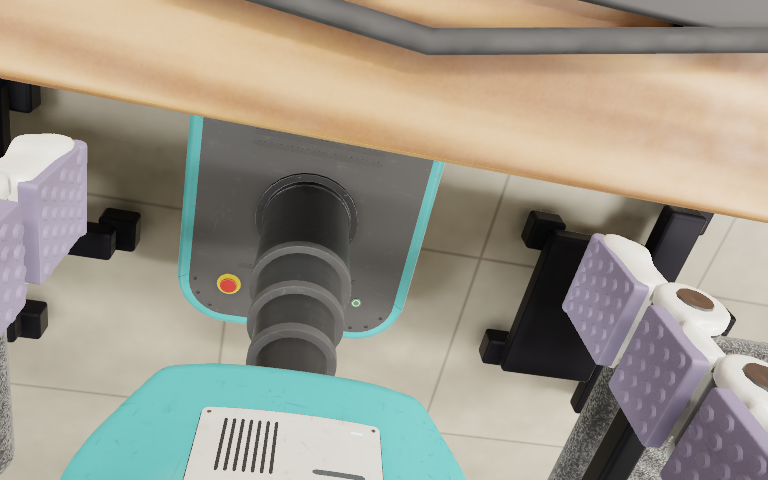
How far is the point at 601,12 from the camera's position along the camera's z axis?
0.577 metres

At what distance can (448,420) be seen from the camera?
184.8cm

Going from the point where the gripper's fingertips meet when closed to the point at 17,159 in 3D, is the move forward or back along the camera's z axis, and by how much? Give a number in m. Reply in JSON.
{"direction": "back", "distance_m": 0.030}

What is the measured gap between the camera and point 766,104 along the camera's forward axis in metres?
0.631

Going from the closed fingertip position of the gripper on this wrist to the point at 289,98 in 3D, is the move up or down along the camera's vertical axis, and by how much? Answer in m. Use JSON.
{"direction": "up", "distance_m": 0.131}

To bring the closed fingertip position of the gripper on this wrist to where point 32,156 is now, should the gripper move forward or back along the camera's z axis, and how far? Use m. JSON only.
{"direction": "back", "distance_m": 0.028}

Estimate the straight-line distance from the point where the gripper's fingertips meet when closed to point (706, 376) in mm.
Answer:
80

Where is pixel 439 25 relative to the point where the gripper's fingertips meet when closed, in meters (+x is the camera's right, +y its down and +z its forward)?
(0.059, -0.192, 0.423)

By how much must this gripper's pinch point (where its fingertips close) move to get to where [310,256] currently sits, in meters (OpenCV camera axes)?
(-0.105, 0.028, 0.829)

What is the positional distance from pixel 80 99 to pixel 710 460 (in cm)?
144.0

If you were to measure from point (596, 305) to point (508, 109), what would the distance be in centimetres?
49.5

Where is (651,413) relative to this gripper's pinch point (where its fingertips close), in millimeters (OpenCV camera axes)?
(60, 35, -29)

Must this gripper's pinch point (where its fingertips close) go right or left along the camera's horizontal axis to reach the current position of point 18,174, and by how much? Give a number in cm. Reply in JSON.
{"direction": "left", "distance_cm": 5.7}

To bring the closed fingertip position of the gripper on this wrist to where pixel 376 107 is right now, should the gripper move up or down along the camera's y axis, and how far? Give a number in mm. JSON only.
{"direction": "up", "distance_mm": 125}

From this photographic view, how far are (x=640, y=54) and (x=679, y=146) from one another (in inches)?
4.37

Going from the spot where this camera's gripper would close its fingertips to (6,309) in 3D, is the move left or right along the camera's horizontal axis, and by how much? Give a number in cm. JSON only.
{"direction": "left", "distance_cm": 5.7}

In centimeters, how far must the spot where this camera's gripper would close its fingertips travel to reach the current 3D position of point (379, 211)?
108.3

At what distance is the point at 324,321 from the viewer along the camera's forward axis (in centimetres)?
87.7

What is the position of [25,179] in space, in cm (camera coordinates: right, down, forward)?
(-6.5, -1.1, 11.5)

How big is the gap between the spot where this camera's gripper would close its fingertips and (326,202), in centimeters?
99.9
